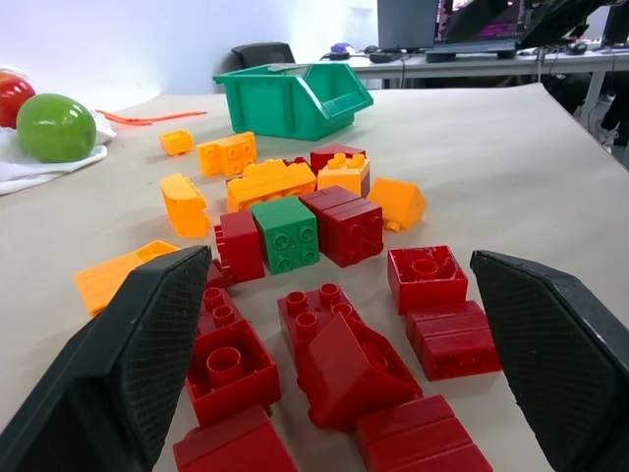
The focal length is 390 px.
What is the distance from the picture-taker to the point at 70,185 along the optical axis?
386mm

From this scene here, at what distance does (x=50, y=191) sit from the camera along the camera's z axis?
1.227 feet

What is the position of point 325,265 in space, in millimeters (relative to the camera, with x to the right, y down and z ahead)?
(6, 16, 224)

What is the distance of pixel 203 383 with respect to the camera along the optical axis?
5.26 inches

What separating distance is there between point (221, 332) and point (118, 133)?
1.749 feet

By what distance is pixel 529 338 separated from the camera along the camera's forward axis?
7.8cm

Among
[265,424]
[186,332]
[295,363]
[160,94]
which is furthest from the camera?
[160,94]

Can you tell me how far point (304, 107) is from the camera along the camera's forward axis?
441 millimetres

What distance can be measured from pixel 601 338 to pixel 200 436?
0.106 m

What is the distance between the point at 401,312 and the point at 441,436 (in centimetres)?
6.6

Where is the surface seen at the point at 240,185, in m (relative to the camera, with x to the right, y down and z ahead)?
(-0.050, -0.036, 0.264)

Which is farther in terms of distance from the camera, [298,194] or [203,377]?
[298,194]

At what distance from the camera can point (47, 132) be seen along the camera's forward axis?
1.302 ft

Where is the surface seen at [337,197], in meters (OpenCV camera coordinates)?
(0.014, -0.024, 0.232)

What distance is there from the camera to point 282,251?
0.212 meters

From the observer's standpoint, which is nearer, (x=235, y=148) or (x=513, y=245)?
(x=513, y=245)

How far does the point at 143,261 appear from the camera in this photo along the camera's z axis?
7.47 inches

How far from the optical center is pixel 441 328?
151mm

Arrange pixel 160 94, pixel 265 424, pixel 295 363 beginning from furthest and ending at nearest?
pixel 160 94, pixel 295 363, pixel 265 424

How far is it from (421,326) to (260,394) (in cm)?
6.7

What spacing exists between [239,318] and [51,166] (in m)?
0.367

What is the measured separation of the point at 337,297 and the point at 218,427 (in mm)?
70

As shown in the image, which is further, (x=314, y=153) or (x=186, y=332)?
(x=314, y=153)
